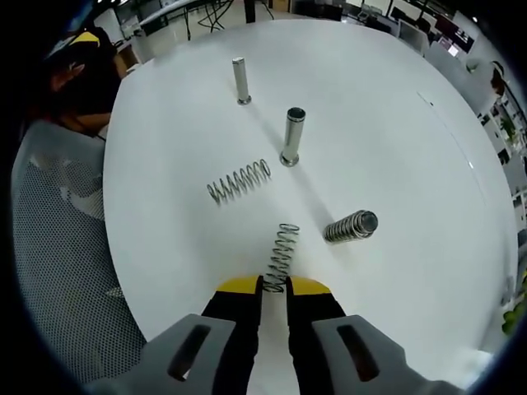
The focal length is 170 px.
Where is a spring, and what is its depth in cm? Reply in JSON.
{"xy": [282, 247], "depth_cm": 13.0}
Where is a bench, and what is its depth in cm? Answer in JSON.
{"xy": [370, 99], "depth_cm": 18.5}
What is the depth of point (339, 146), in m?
0.16
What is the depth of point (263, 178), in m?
0.15
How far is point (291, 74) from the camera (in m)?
0.20
